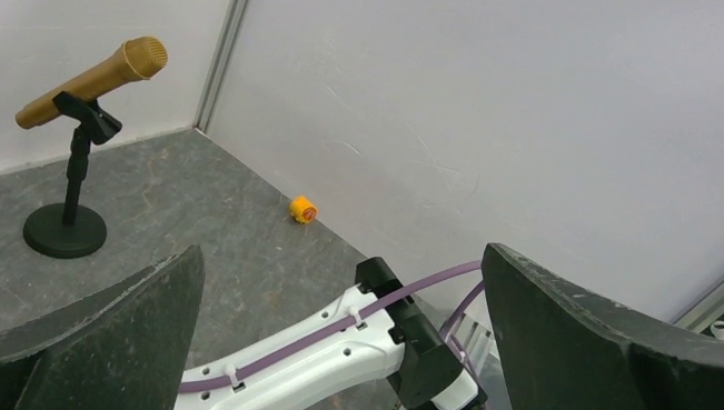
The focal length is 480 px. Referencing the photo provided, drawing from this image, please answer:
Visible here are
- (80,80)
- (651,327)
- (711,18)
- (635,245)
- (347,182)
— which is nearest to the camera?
(651,327)

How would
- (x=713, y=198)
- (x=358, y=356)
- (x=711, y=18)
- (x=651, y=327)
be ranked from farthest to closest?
(x=713, y=198)
(x=711, y=18)
(x=358, y=356)
(x=651, y=327)

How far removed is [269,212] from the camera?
3.215 feet

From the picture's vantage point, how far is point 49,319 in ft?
0.28

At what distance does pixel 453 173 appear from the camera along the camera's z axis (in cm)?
91.2

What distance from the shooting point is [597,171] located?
0.80 meters

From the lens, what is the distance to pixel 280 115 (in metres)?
1.05

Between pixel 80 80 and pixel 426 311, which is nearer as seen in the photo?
pixel 80 80

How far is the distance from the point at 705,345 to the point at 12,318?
71.3 cm

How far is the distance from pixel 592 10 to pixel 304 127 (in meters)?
0.58

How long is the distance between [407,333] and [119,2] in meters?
0.74

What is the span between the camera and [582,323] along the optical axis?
88 mm

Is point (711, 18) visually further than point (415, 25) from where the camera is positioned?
No

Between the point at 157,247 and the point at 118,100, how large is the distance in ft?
1.05

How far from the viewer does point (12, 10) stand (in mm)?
640

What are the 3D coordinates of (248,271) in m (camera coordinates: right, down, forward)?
(-0.196, 0.114, 0.825)

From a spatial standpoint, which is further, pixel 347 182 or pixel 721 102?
pixel 347 182

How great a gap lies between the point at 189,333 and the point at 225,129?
1.05 metres

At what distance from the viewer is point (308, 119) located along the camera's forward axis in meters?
1.02

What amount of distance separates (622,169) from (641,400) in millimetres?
811

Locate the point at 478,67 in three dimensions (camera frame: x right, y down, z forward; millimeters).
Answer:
(202, -239, 832)

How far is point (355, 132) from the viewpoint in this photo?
97.9cm

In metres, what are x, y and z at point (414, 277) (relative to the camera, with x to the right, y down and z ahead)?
(0.109, 0.152, 1.021)
